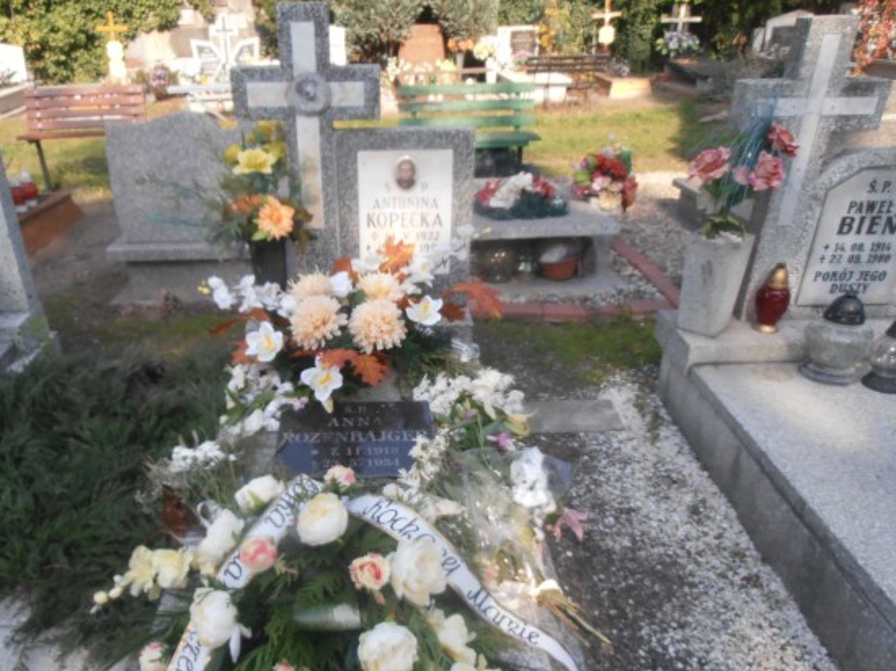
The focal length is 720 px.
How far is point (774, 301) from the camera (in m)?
2.48
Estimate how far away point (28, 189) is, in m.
4.67
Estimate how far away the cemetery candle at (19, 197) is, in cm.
509.9
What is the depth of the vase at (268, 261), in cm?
295.5
